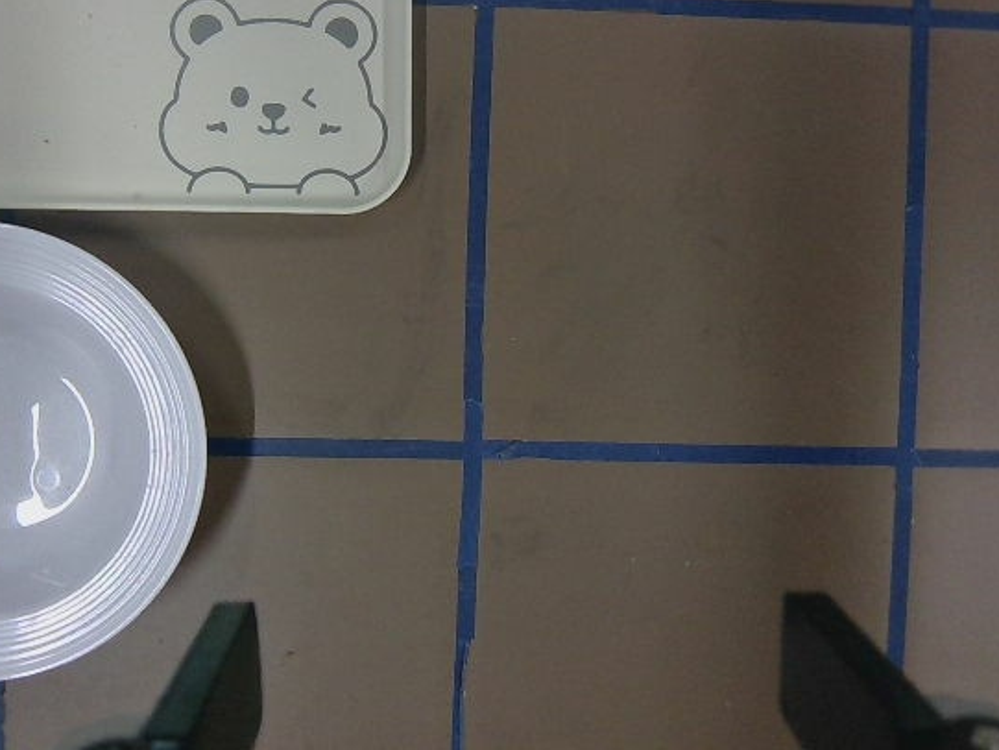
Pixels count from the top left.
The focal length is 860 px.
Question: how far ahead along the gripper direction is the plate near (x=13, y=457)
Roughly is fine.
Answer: 0.28 m

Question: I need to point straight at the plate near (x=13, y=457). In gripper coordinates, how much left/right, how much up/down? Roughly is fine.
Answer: Left: 0.24 m / down: 0.05 m

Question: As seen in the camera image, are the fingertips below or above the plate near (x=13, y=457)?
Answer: Below

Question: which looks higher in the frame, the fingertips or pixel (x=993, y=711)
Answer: The fingertips

